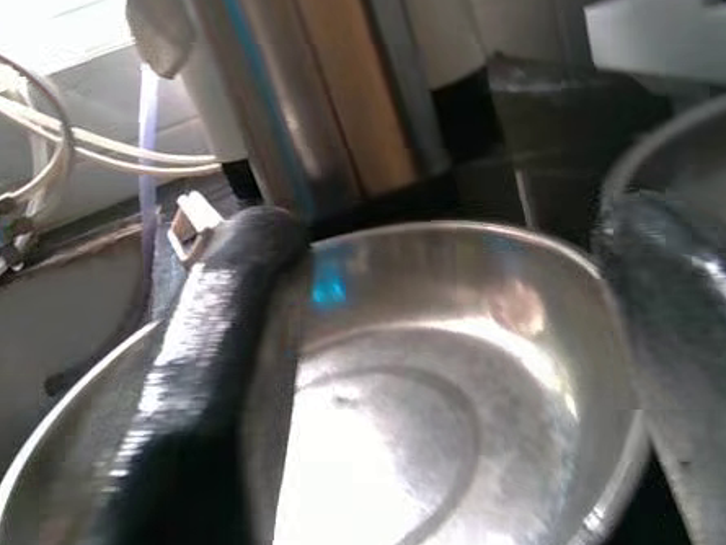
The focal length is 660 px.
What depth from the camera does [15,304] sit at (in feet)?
1.650

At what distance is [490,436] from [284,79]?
0.205 metres

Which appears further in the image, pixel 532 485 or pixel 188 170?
pixel 188 170

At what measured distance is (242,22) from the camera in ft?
0.999

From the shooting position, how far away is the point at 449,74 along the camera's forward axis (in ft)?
1.404

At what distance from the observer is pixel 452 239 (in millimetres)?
216

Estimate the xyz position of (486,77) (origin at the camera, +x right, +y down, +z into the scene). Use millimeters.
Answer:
(90, -142, 466)

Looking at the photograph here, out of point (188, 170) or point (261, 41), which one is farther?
point (188, 170)

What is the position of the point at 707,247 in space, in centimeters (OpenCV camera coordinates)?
(3.9, -0.3, 7.4)

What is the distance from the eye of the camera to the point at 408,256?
0.222 m

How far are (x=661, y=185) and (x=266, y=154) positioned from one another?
19.1 cm

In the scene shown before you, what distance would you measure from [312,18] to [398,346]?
6.81 inches

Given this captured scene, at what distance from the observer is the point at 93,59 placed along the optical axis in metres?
0.495

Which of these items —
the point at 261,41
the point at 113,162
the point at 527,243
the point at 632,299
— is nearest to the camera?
the point at 632,299

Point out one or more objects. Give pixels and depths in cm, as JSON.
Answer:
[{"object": "pan", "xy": [387, 441], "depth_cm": 19.8}]

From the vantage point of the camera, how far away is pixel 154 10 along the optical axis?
37.5cm

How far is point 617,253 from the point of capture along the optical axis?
8.9cm

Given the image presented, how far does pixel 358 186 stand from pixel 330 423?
158mm
